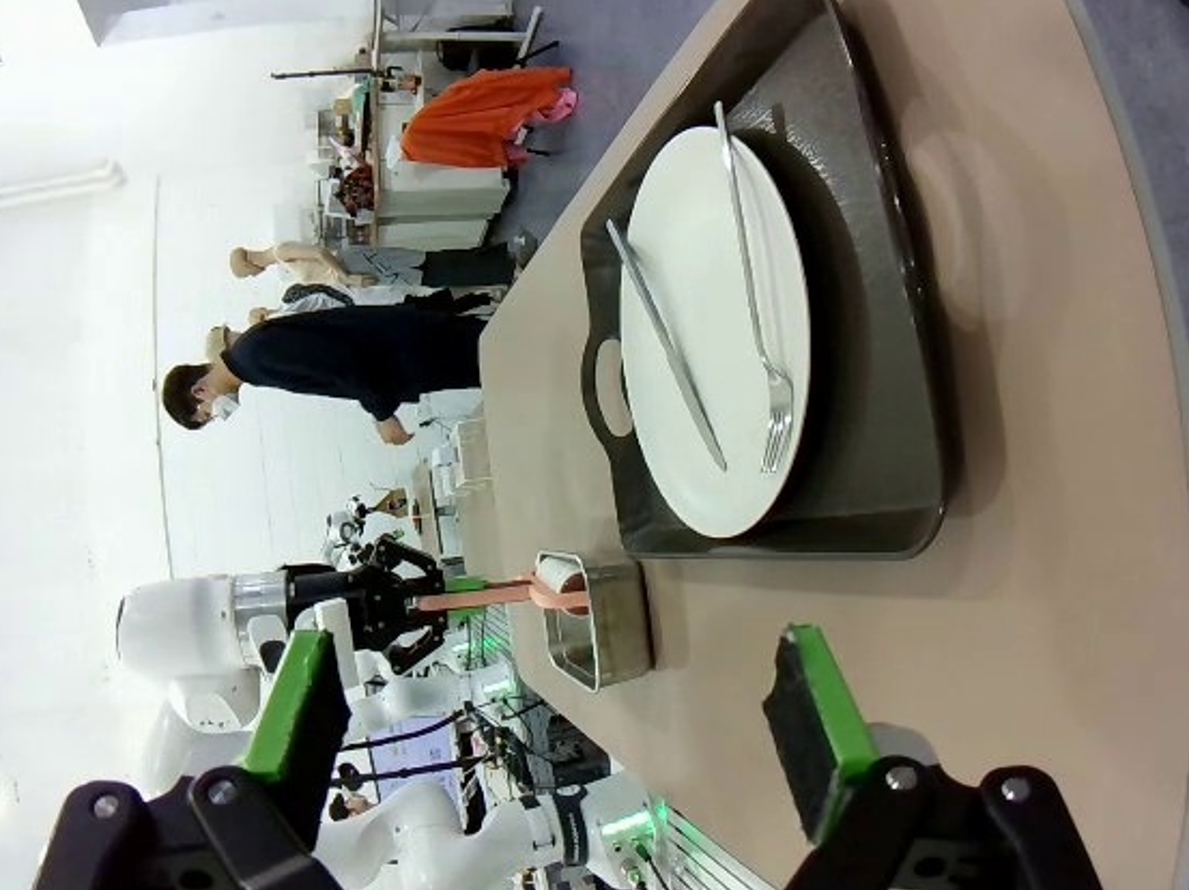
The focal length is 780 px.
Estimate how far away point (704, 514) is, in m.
0.507
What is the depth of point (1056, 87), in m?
0.229
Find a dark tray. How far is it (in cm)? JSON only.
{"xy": [874, 192], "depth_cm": 33.9}
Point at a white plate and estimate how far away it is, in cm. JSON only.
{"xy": [682, 237], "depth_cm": 51.2}
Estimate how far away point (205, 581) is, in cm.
65.1
